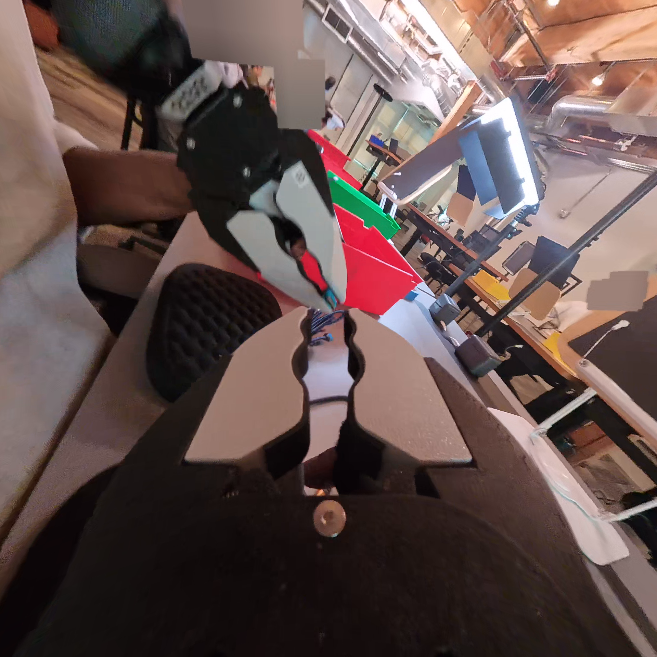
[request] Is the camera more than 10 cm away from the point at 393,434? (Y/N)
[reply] N
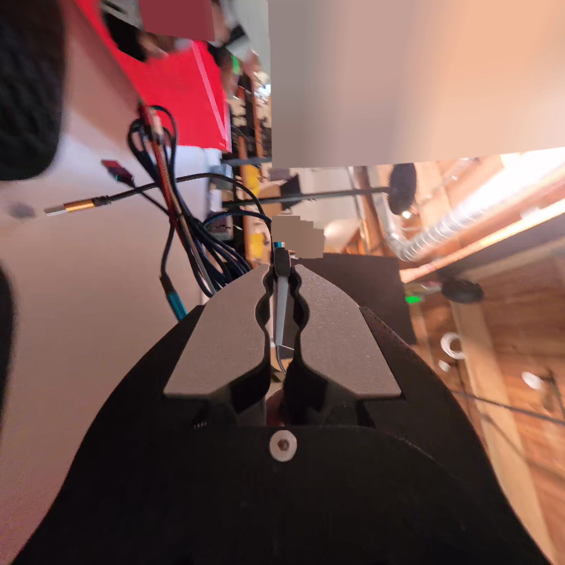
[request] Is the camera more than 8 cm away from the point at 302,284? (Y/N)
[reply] Y
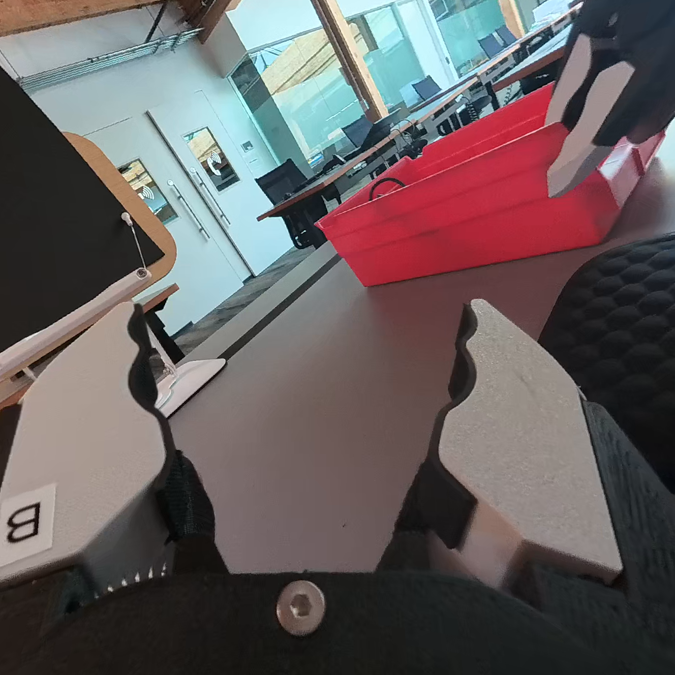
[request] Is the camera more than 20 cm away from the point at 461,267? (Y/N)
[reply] Y
